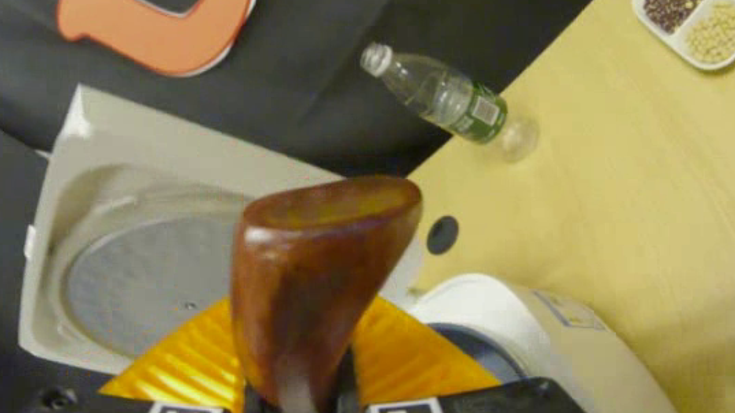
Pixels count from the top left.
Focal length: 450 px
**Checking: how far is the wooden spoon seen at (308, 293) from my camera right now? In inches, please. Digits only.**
3.0

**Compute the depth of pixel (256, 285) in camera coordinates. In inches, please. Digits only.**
3.0

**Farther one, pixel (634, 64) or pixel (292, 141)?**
pixel (292, 141)

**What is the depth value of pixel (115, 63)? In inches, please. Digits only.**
21.6

